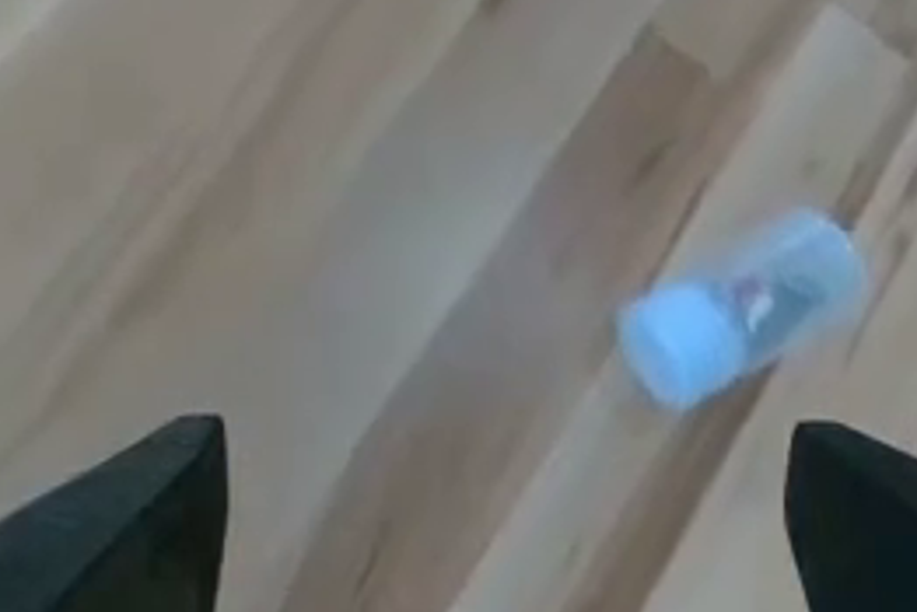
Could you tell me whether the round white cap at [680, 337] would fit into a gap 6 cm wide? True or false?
true

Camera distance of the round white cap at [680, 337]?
The round white cap at [680, 337] sits 30 cm from the camera.

